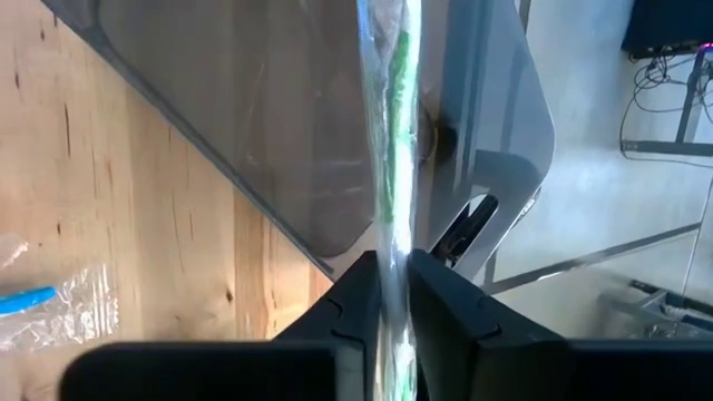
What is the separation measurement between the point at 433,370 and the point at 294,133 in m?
0.145

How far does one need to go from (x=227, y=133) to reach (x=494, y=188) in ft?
0.488

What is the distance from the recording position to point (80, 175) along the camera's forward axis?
146 mm

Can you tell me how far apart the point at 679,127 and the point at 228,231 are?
3.116 meters

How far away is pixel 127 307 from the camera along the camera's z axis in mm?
166

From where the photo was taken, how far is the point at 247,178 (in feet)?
0.602

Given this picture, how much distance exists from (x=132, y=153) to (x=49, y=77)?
0.123ft

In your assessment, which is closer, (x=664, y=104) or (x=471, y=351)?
(x=471, y=351)

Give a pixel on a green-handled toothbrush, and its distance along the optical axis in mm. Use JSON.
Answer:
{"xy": [392, 146], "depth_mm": 102}

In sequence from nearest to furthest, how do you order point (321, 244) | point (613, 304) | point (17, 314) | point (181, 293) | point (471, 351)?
point (471, 351) → point (17, 314) → point (181, 293) → point (321, 244) → point (613, 304)

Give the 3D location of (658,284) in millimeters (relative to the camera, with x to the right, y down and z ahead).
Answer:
(2852, 826, 3453)

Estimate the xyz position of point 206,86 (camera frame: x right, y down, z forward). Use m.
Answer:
(-0.072, -0.052, 0.164)

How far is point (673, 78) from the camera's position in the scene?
7.401 ft

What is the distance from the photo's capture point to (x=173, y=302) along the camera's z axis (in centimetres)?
17.7

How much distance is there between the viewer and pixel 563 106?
6.291 ft

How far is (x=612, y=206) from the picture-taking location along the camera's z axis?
255.1 centimetres

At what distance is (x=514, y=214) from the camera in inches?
8.10

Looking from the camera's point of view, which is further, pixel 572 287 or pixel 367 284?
pixel 572 287

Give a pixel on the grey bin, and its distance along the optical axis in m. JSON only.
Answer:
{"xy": [280, 111], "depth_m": 0.186}
